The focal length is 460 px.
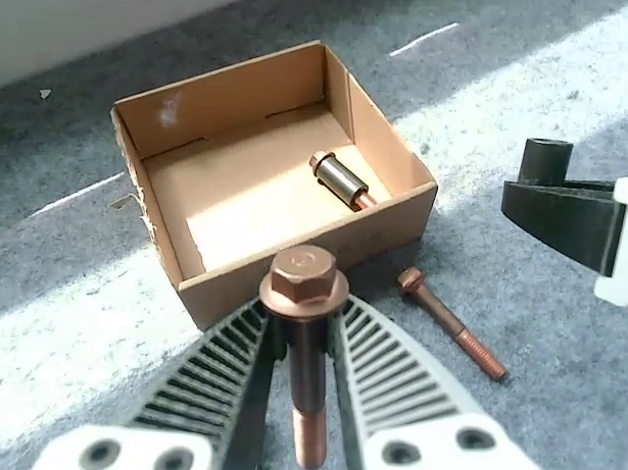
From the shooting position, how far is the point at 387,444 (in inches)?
2.92

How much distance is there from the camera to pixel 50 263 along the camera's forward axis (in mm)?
297

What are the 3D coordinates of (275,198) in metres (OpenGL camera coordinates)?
(-0.027, 0.026, -0.322)

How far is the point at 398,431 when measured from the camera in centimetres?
7.7

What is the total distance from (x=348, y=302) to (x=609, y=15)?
0.478m

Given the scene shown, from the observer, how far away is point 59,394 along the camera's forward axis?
0.822 feet

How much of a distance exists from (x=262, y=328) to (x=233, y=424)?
0.030 metres

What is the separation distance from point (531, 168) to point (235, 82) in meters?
0.213

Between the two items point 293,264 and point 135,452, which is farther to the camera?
point 293,264

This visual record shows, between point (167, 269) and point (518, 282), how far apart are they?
0.677ft

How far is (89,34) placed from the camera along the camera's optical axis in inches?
16.07

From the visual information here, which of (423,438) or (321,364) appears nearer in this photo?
(423,438)

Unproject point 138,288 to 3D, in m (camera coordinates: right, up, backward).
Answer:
(-0.109, -0.033, -0.286)

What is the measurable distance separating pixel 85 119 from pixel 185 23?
14.3cm

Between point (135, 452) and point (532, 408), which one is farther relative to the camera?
point (532, 408)

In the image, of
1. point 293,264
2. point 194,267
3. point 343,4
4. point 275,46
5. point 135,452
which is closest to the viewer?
point 135,452

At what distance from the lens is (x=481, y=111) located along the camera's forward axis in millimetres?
369

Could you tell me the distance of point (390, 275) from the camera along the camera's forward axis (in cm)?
28.9

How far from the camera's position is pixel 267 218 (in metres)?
0.313

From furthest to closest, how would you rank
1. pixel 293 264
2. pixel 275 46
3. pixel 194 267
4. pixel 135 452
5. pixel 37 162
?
pixel 275 46
pixel 37 162
pixel 194 267
pixel 293 264
pixel 135 452

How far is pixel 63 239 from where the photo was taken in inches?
12.12

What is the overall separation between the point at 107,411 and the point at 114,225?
12.4cm

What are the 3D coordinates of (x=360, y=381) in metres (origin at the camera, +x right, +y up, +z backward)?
(0.009, -0.029, -0.092)
